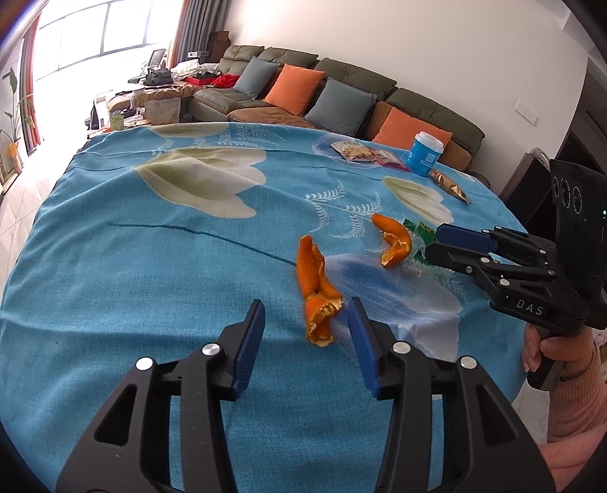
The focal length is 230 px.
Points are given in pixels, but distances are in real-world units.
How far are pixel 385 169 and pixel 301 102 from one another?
4.844 ft

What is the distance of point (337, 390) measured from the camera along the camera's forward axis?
0.11 metres

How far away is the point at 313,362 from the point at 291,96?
70.98 inches

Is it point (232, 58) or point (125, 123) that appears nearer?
point (125, 123)

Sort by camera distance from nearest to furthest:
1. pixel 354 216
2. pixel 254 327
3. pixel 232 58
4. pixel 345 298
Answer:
pixel 254 327
pixel 345 298
pixel 354 216
pixel 232 58

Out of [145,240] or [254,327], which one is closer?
[254,327]

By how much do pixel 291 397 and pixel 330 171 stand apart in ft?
0.83

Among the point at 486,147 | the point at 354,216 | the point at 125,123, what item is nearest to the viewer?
the point at 354,216

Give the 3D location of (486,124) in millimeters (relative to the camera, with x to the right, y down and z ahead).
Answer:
(1187, -788, 1032)

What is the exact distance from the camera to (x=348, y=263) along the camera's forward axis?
0.18 metres

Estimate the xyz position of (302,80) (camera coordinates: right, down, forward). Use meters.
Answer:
(-0.024, -1.193, 1.402)

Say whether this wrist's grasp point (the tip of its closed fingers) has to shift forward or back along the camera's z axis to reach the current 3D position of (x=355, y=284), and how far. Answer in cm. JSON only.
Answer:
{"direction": "forward", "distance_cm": 3.9}

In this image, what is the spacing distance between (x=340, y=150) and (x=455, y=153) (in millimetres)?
1128

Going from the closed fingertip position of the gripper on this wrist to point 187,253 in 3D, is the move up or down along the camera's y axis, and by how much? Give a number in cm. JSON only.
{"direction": "up", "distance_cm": 2.8}

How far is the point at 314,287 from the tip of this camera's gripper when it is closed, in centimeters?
1.9

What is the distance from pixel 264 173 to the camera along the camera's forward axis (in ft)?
0.80

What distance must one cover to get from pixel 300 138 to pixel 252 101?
5.416 ft

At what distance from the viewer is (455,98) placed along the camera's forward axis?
43.02 inches

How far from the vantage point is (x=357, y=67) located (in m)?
1.36

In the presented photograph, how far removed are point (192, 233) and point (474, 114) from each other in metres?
1.72

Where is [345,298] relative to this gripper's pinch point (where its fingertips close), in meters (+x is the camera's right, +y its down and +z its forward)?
(0.028, 0.003, 0.028)

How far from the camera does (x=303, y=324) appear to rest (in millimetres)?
135

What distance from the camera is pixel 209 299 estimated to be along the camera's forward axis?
12.9 cm

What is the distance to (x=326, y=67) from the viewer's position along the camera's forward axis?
1444 mm

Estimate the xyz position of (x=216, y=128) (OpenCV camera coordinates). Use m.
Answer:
(-0.127, -0.163, 0.283)

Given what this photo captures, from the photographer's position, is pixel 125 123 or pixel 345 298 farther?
pixel 125 123

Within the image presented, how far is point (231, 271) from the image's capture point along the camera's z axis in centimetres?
14.7
